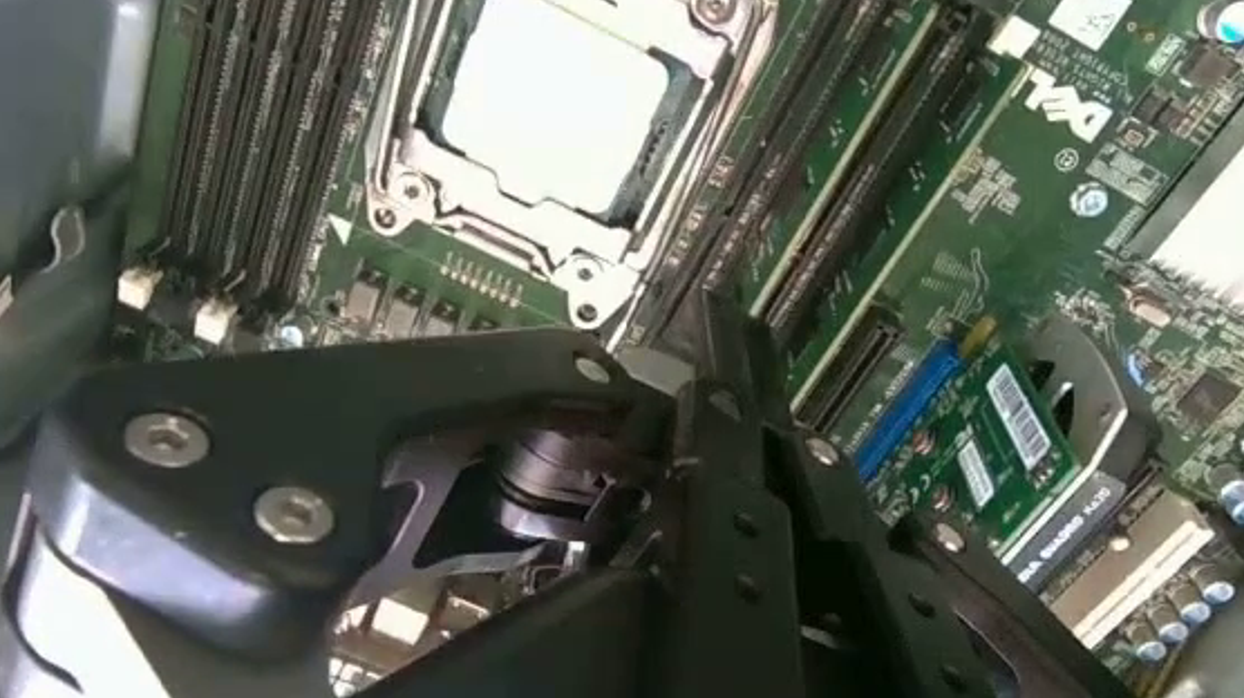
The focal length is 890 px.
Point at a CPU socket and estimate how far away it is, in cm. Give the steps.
Location: (576, 63)
Edges: (394, 51), (722, 142)
Apparent size = √((722 - 394)² + (142 - 51)²) = 340 px
Real size ≈ 7.7 cm
Depth = focal length × real size / apparent size = 890 × 7.7 / 340 = 20.2 cm
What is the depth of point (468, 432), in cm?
10.0
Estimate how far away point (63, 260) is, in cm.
21.5
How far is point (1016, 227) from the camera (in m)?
0.211
